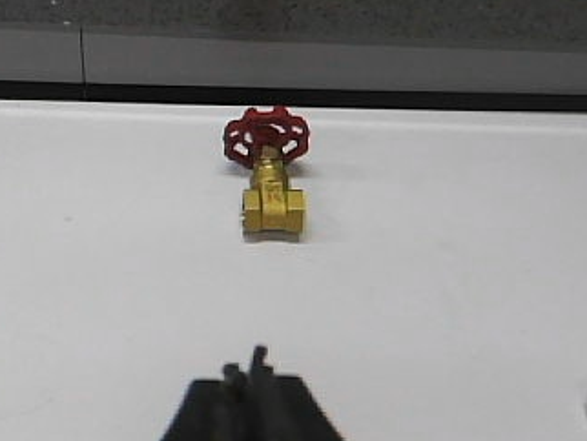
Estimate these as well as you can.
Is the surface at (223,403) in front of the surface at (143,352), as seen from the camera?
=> yes
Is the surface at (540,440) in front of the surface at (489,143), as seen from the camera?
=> yes
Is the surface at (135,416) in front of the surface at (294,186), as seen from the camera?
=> yes
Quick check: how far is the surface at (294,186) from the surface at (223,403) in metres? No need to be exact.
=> The actual distance between the surface at (294,186) and the surface at (223,403) is close to 0.43 m.
